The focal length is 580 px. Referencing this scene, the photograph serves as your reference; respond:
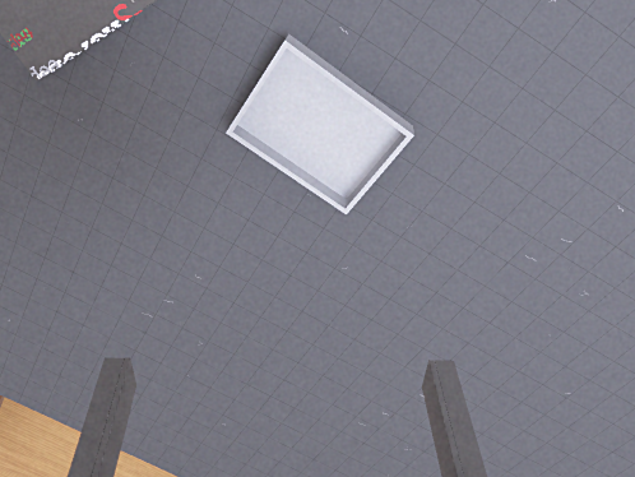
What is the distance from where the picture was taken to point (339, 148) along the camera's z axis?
366 mm

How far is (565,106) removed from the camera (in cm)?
34.4

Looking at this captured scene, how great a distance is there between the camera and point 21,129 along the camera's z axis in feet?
1.256

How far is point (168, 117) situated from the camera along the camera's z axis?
0.369 m

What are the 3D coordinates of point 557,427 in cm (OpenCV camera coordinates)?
(19.4, 15.4, 47.2)

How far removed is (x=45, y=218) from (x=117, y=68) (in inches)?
5.24

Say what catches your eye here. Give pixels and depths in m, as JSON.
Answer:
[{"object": "tray", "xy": [319, 126], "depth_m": 0.360}]

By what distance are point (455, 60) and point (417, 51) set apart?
22 mm

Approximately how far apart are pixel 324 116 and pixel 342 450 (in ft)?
1.008

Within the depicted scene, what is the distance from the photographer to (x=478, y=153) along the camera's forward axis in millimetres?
362

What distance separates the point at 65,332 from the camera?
473 mm

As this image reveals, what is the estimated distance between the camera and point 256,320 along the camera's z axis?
44.6 cm

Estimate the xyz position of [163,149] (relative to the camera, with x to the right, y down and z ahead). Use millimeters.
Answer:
(-101, -58, 381)

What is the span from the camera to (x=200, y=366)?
477 mm
